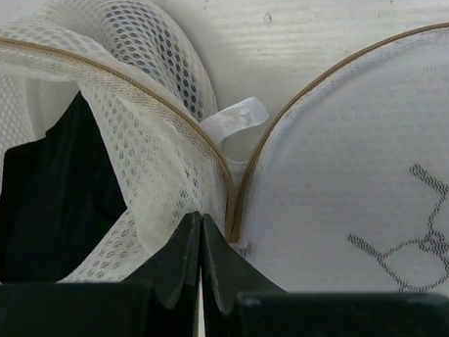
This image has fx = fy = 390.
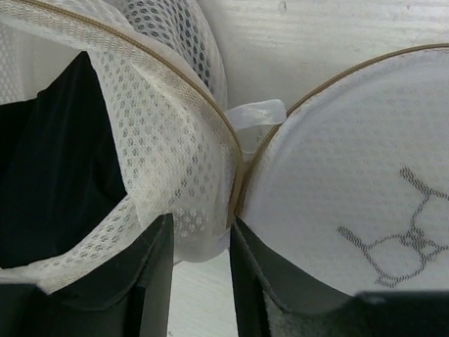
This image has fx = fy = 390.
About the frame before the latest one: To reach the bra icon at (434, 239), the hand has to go right.
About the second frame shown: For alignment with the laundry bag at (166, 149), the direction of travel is left.
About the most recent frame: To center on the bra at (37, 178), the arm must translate left.
